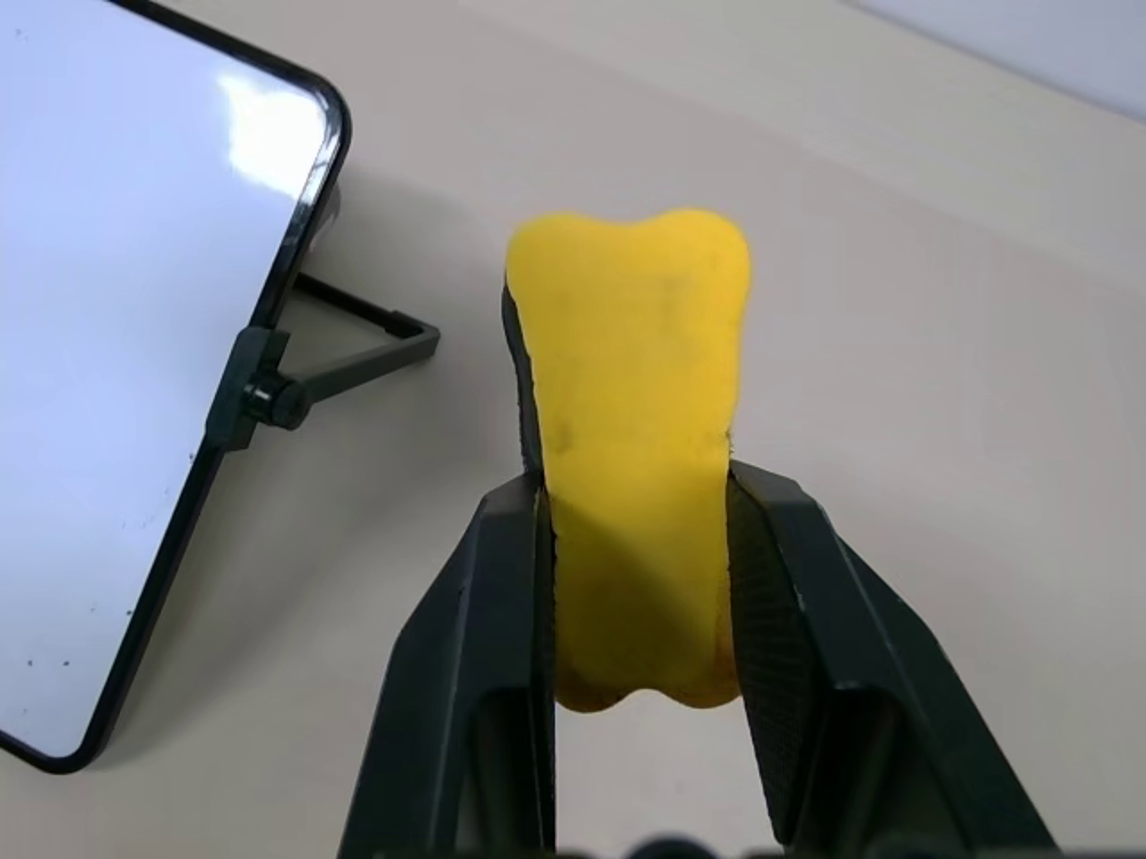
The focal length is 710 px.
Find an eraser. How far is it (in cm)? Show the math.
Pixel: (631, 448)
Edges: (626, 222), (640, 689)
Apparent size = √((640 − 626)² + (689 − 222)²) = 467 px
Physical size ≈ 6.1 cm
Distance from the camera = focal length × physical size ÷ apparent size = 710 × 6.1 ÷ 467 = 9.3 cm
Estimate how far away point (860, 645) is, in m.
0.063
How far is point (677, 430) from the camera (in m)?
0.091
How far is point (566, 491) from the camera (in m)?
0.090
